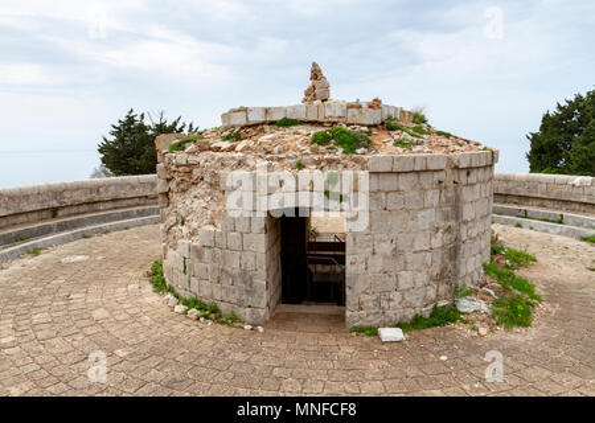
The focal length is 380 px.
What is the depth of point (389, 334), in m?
5.67
